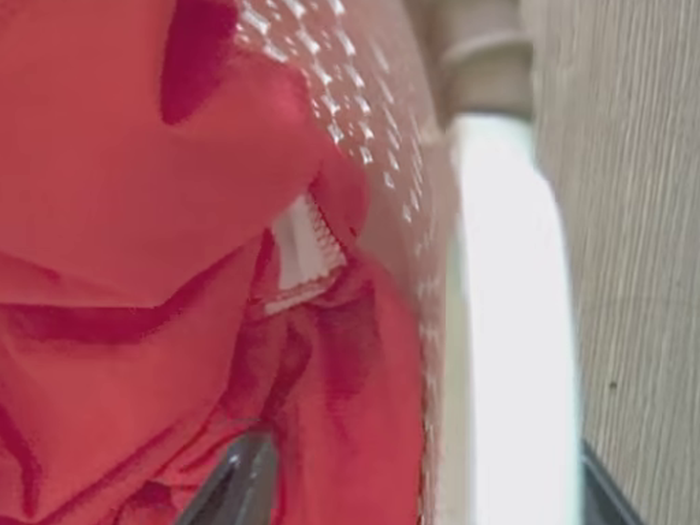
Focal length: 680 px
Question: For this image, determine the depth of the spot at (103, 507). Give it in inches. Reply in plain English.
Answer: The spot at (103, 507) appears at a camera distance of 7 in.

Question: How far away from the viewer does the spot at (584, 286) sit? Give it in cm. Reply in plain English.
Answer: In camera coordinates, the spot at (584, 286) has a depth of 21 cm.

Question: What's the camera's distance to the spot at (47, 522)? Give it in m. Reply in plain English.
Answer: The spot at (47, 522) appears at a camera distance of 0.17 m.

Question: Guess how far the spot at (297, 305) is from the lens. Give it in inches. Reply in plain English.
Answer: The spot at (297, 305) sits 7 in from the camera.

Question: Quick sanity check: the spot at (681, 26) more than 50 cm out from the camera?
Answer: no

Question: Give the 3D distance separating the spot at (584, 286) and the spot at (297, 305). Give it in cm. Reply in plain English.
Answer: The estimated distance from the spot at (297, 305) to the spot at (584, 286) is 10 cm.

